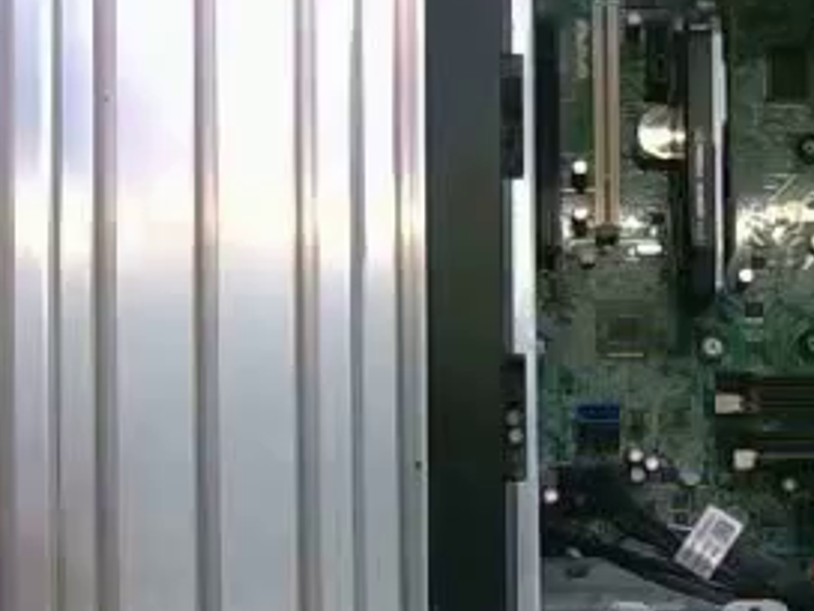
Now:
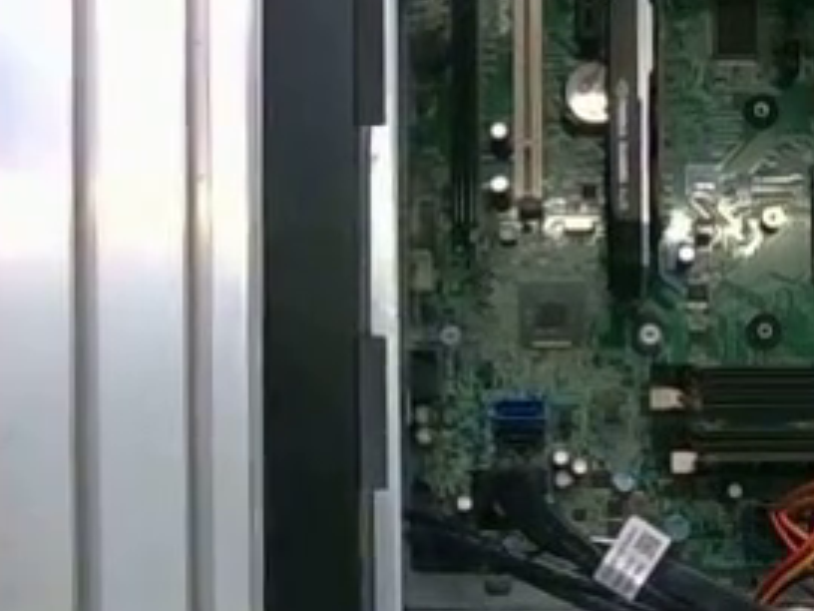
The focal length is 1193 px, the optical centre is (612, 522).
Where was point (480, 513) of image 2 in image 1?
[566, 504]
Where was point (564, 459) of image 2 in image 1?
[638, 457]
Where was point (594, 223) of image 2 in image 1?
[663, 247]
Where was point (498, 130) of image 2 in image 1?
[579, 166]
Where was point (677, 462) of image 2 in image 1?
[740, 459]
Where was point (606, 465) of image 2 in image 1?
[673, 462]
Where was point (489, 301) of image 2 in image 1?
[570, 316]
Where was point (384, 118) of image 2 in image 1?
[523, 173]
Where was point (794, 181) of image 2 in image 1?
out of view
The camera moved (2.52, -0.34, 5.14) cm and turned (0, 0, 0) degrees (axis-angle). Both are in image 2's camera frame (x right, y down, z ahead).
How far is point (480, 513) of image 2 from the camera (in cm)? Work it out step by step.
Same point in image 1: (566, 504)
Lens distortion: small
With the camera's turn undone = (566, 504) rotated by (0, 0, 0) degrees = (566, 504)
Disparity in x = 566 - 480 = 86 px
Pixels from centre = 566 - 612 = -46 px
Depth = (focal length × move right - pixels from centre × move ahead) / disparity = (1193 × 2.52 - (-46) × 5.14) / 86 = (3006.36 - (-236.44)) / 86 = 3242.8 / 86 = 37.7 cm
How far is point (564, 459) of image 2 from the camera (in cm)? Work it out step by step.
Same point in image 1: (638, 457)
Lens distortion: small
With the camera's turn undone = (638, 457) rotated by (0, 0, 0) degrees = (638, 457)
Disparity in x = 638 - 564 = 74 px
Pixels from centre = 638 - 612 = 26 px
Depth = (focal length × move right - pixels from centre × move ahead) / disparity = (1193 × 2.52 - 26 × 5.14) / 74 = (3006.36 - 133.64) / 74 = 2872.72 / 74 = 38.8 cm
